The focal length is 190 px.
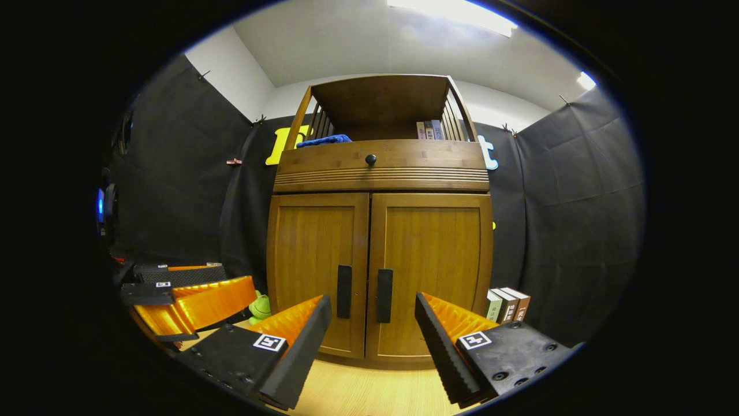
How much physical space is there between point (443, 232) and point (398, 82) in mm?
708

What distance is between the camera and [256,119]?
43.22 inches

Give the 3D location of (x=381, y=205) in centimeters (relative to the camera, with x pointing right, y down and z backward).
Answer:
(2.6, -1.6, -42.3)

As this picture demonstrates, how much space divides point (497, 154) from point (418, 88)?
742 mm

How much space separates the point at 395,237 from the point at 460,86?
2.08 metres

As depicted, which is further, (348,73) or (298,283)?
(348,73)

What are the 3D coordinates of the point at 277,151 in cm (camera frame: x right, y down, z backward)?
(-58.5, -43.7, -100.1)

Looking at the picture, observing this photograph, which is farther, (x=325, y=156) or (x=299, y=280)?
(x=325, y=156)

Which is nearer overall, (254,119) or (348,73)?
(254,119)

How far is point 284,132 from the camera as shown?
3.376ft

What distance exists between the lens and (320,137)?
0.79 m

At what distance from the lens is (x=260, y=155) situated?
101.0 centimetres

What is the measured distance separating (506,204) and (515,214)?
0.327 feet

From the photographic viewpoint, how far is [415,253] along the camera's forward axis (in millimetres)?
392

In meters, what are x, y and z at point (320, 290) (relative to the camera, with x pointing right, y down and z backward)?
(-0.128, 0.224, -0.417)

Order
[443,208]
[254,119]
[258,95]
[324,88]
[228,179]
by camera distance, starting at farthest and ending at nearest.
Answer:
[258,95], [254,119], [228,179], [324,88], [443,208]

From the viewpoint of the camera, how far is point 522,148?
35.89 inches

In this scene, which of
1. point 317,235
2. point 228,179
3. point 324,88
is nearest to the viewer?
point 317,235

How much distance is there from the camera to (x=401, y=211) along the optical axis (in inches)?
16.29

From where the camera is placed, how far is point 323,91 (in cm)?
66.1

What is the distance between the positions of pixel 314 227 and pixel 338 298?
204 mm

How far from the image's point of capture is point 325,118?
2.692 feet

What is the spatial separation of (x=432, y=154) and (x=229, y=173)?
3.879ft
